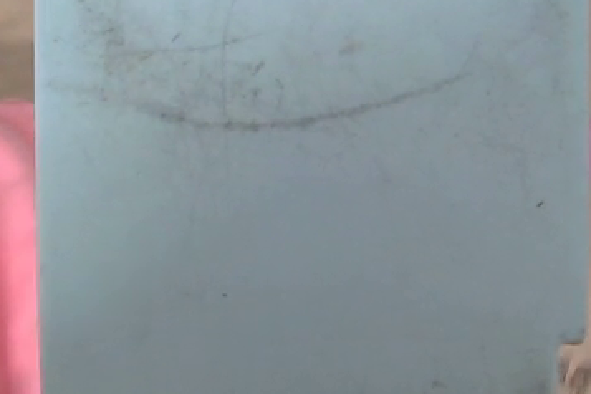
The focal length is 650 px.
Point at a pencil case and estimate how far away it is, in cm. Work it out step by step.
Pixel: (312, 197)
Endpoints: (40, 263), (586, 263)
Span in pixels = 586 - 40 = 546 px
Physical span: about 5.9 cm
Distance from the camera = focal length * physical span / span in pixels = 650 * 5.9 / 546 = 7.0 cm
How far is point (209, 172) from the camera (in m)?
0.070
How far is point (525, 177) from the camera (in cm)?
6.9
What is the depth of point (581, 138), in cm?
6.9
